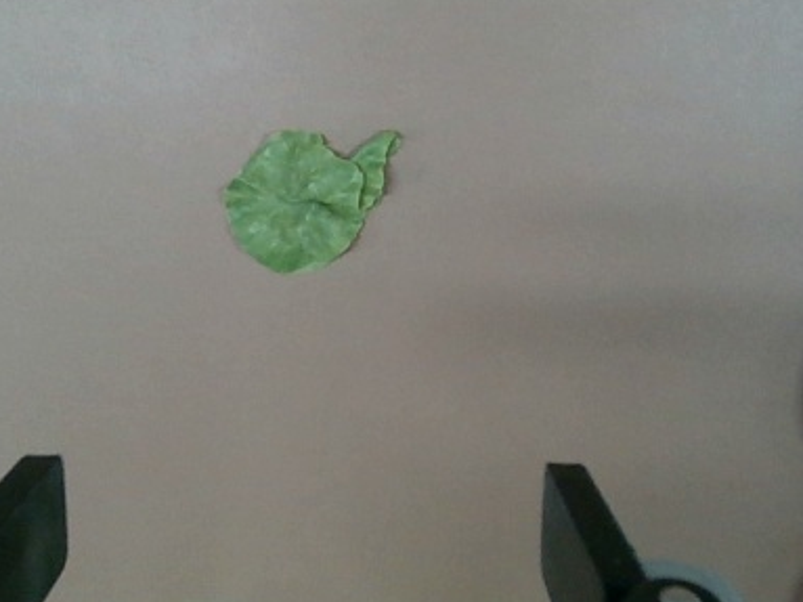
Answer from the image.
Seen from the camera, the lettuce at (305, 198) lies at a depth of 64 centimeters.
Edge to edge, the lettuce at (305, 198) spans 12 centimeters.
